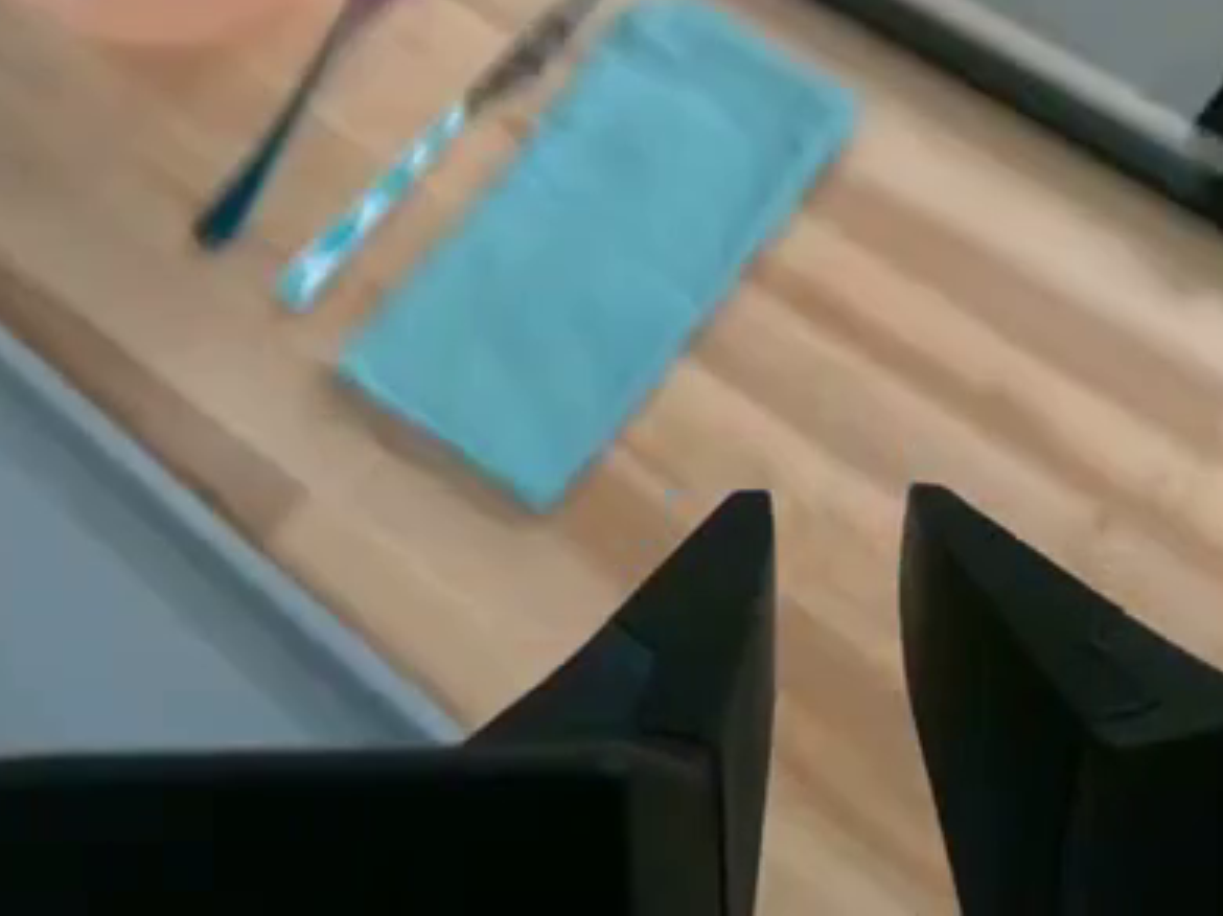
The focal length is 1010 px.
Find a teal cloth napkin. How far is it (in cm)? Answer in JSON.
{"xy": [515, 349], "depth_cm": 43.2}
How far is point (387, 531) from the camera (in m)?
0.409
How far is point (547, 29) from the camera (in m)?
0.494
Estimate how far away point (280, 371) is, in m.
0.433
